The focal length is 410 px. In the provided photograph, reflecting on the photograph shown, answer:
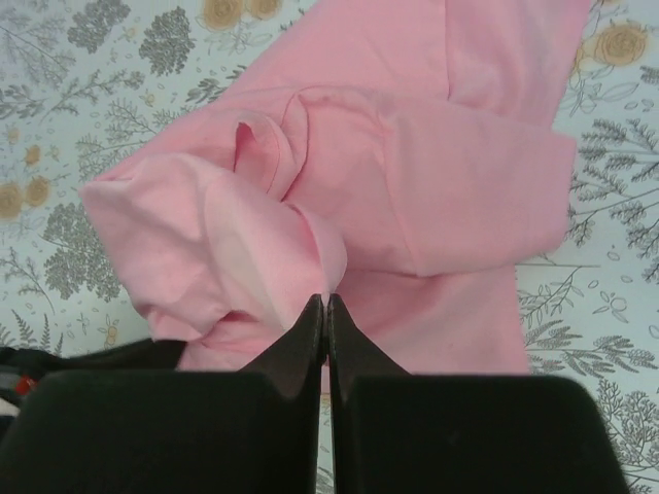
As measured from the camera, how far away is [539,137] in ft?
0.783

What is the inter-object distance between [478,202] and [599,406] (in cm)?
14.5

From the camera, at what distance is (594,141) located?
0.827 feet

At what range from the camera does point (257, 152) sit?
0.789 feet

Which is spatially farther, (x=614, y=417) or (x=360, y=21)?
(x=360, y=21)

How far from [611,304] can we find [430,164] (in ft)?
0.461

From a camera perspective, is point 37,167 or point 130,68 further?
point 37,167

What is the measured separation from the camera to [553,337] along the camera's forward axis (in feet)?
0.822

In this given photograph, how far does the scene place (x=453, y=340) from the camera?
9.79 inches

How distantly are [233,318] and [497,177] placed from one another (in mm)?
178

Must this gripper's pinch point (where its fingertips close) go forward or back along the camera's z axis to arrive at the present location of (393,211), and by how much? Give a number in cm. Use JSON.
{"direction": "forward", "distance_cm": 8.0}

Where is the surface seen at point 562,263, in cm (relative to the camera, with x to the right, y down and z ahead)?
(14.6, 0.8, 25.2)

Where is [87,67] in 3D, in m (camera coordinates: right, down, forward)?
(-0.233, -0.177, 0.384)

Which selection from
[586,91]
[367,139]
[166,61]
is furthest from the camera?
[166,61]

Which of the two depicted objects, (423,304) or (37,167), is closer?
(423,304)

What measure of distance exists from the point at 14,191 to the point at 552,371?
0.496 meters

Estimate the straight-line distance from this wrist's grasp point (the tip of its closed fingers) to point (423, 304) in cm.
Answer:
11.4

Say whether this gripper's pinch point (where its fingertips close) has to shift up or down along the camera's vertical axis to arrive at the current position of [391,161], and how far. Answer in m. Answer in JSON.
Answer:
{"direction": "up", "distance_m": 0.070}

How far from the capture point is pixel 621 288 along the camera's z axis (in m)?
0.242

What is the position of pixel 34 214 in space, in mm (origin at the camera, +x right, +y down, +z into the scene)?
(-288, -36, 390)

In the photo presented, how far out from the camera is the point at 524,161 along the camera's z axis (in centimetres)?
23.6

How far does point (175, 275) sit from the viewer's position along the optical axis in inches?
10.03

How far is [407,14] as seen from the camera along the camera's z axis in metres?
0.276

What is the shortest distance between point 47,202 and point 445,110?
0.373 m

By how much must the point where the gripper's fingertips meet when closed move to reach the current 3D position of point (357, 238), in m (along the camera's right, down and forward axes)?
(0.017, -0.027, 0.083)

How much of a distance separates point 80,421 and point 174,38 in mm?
400

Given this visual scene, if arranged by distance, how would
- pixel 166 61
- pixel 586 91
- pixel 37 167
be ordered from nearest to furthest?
pixel 586 91, pixel 166 61, pixel 37 167
